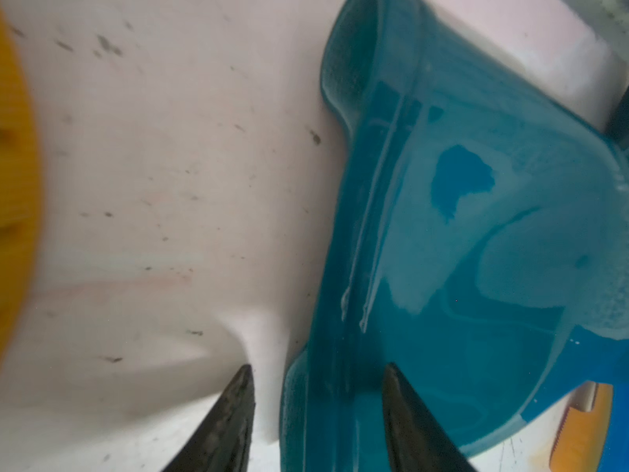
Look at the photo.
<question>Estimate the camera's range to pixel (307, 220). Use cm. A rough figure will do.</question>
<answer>Approximately 9 cm.</answer>
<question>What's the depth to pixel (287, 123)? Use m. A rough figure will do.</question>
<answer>About 0.08 m.</answer>
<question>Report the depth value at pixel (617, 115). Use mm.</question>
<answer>It's about 181 mm away.</answer>
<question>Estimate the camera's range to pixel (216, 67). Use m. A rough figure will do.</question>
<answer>Maybe 0.07 m.</answer>
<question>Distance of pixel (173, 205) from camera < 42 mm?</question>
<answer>nope</answer>
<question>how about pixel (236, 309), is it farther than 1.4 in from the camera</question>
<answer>yep</answer>
